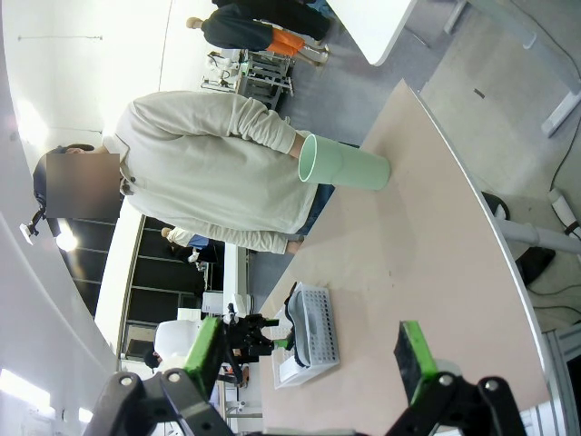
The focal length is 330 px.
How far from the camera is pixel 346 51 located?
3066mm

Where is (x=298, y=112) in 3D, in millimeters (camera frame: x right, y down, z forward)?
(104, -1548, 4274)

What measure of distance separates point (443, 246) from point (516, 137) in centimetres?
113.2

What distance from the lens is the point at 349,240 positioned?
0.717 m

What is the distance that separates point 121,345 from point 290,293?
5.995 meters

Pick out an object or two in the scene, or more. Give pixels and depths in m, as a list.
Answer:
- cup (345, 167): 0.562 m
- basket (320, 337): 0.700 m

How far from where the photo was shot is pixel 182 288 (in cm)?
638.9

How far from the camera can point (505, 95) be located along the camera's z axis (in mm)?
1213

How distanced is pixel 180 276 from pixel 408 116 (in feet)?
21.205

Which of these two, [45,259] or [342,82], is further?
[342,82]

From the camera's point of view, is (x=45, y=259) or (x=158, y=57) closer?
(x=45, y=259)

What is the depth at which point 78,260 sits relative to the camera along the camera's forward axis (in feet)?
17.298

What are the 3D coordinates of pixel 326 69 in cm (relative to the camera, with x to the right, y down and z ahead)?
(42.4, -185.4, 356.7)

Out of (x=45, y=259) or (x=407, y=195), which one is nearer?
(x=407, y=195)

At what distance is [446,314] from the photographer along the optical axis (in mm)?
418

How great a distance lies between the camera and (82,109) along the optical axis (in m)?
4.394

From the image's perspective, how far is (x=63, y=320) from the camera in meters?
2.633

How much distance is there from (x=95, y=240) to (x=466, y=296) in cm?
639.9
